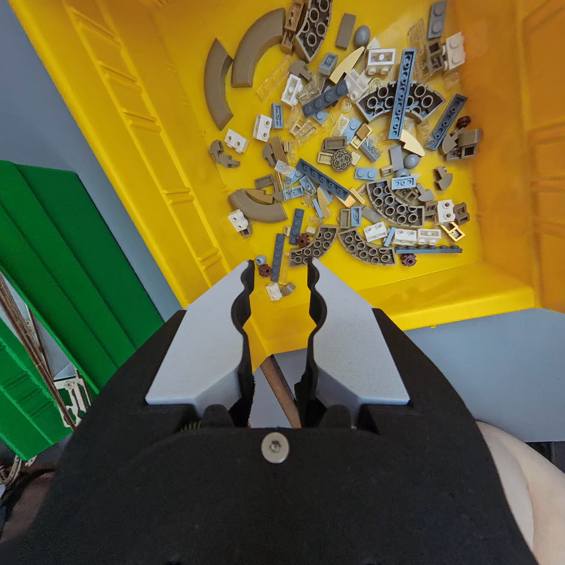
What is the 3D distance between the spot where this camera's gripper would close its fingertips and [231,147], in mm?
113

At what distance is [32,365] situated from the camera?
306 mm

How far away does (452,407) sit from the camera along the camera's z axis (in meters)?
0.06

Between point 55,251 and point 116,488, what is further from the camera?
point 55,251

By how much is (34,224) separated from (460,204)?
325 millimetres

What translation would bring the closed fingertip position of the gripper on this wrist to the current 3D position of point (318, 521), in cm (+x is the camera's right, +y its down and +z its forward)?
(0.7, 5.5, -11.2)

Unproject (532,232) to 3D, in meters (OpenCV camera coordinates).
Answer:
(0.145, -0.029, 0.138)

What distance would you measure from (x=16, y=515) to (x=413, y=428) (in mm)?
627

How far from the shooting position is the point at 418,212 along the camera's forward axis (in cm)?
18.5

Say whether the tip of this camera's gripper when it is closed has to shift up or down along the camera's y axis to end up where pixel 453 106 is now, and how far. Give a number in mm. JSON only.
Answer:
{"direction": "up", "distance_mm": 103}

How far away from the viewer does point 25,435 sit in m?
0.29

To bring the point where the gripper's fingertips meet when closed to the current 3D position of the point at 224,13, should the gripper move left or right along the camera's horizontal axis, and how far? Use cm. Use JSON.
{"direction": "left", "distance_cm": 4.0}

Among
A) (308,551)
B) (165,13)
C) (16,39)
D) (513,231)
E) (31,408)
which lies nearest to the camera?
(308,551)

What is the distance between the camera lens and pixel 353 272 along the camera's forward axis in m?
0.22

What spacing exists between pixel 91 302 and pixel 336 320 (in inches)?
8.79

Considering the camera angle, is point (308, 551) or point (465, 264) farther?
point (465, 264)

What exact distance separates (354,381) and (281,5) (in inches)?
9.12

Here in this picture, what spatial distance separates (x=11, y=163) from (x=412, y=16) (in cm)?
30.1

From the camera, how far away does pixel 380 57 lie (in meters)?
0.15

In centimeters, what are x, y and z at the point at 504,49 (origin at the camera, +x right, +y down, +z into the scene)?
(11.2, -11.7, 11.9)

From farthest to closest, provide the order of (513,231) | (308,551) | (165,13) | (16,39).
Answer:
(16,39)
(165,13)
(513,231)
(308,551)

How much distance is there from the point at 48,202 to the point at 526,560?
311 millimetres

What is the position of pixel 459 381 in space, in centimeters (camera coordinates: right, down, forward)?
(18.0, 10.1, 24.1)

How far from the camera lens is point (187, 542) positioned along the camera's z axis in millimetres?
39

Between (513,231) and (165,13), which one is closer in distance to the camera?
(513,231)

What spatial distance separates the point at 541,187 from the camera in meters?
0.12

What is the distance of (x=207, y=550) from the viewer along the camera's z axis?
0.125 ft
